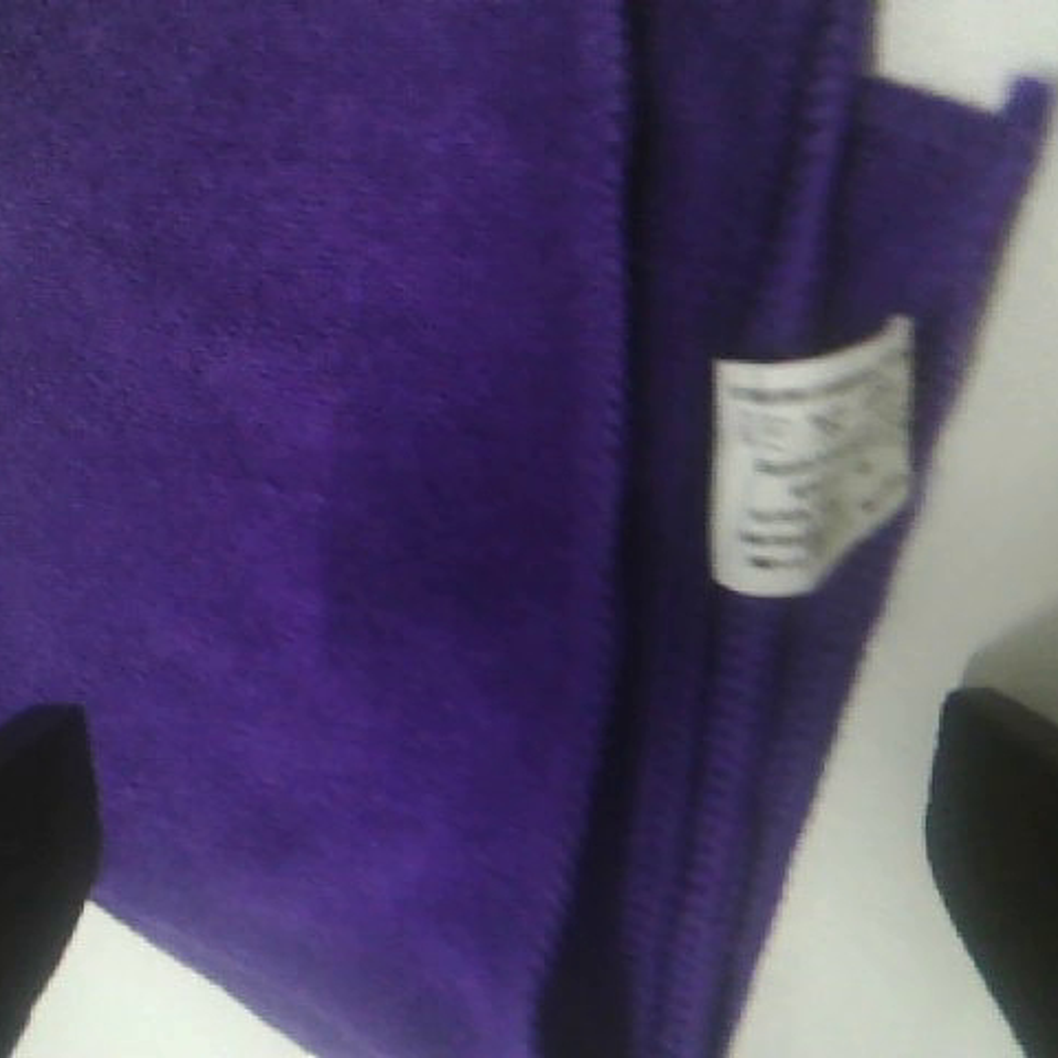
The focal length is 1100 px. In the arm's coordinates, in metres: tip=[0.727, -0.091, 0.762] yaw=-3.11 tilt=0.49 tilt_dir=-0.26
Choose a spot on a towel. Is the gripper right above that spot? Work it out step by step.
Towel: pixel (292, 488)
Where the gripper would land: (536, 752)
Offset right in the image ≈ -0.035 m
Offset up in the image ≈ 0.026 m
Image right, in the arm's axes = (cos(yaw), sin(yaw)) = (cos(-3.11), sin(-3.11)) = (-1.000, -0.032)
Image up, in the arm's axes = (-sin(yaw), cos(yaw)) = (0.032, -1.000)
Move = offset right · image right + offset up · image up = -0.035 · (-1.000, -0.032) + 0.026 · (0.032, -1.000) = (0.036, -0.025) m
New position = tip + move = (0.727, -0.091) + (0.036, -0.025) = (0.763, -0.116) m
Length of the move = √(0.036² + (-0.025)²) = 0.044 m
Lined up (within 0.02 m)? 0.044 ≥ 0.02, so no
